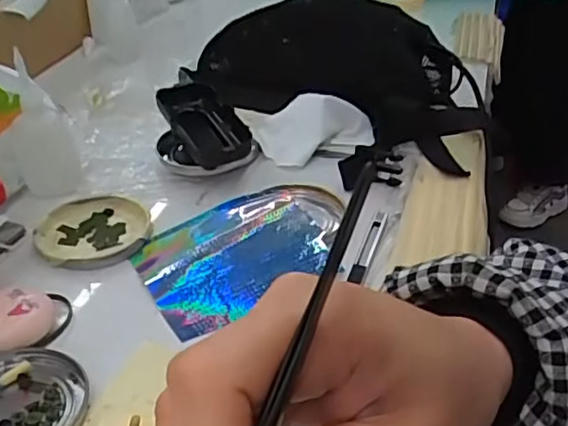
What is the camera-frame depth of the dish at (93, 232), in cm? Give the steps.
Opposite edges: (34, 244), (151, 221)
Real size across the line of sight ~ 8.9 cm
Apparent size = sqrt((151 - 34)**2 + (244 - 221)**2) = 119 px
Focal length ~ 610 px
Distance = focal length * real size / apparent size = 610 * 8.9 / 119 = 45.6 cm
